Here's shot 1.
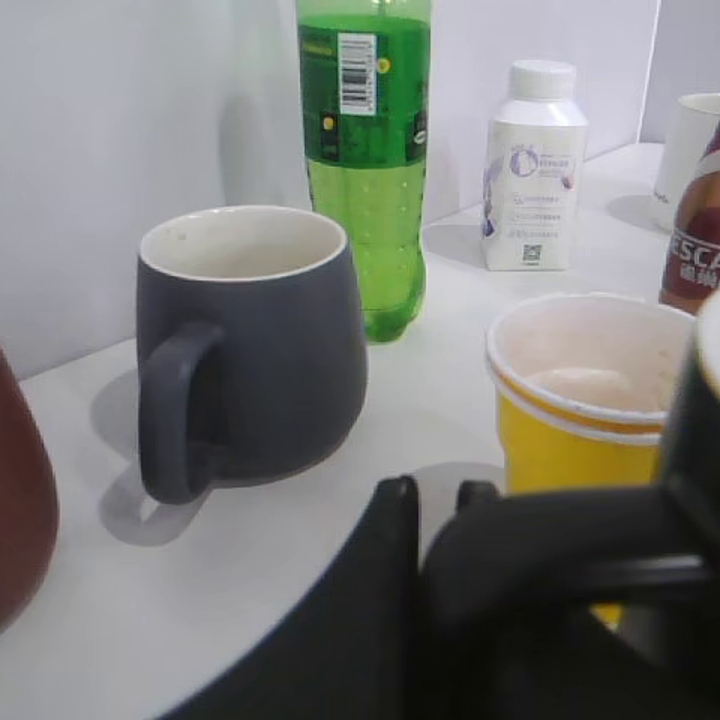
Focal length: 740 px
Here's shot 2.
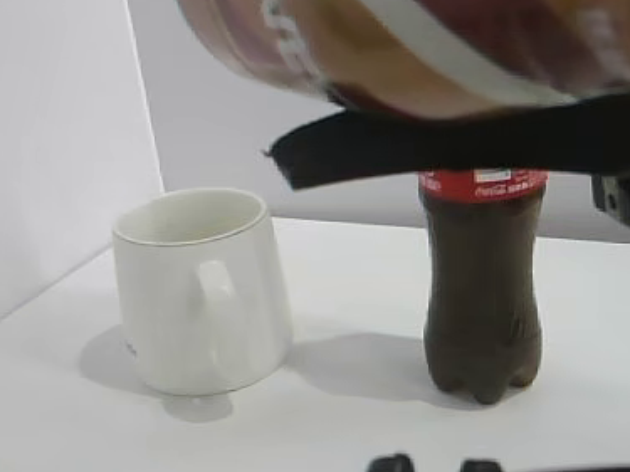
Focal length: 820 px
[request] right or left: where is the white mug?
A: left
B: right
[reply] A
